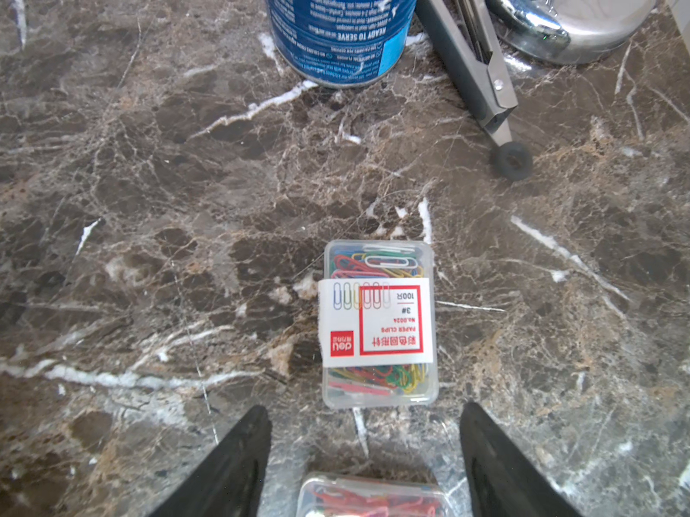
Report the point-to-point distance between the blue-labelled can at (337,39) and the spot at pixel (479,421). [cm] 16.2 cm
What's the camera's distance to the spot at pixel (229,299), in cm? 15.1 cm
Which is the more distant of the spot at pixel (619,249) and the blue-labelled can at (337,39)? the spot at pixel (619,249)
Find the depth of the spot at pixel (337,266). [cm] 13.3 cm
